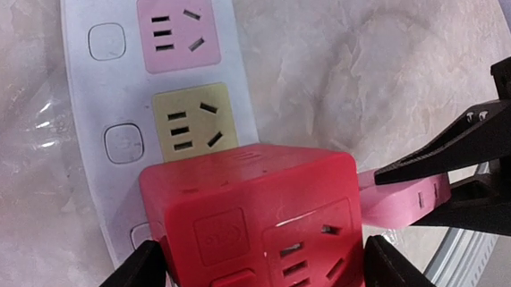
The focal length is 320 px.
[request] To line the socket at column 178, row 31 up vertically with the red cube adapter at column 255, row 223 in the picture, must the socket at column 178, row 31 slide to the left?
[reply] no
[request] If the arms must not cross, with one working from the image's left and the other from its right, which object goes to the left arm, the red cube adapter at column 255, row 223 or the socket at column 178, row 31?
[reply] the socket
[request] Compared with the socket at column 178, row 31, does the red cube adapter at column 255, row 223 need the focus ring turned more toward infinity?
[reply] no
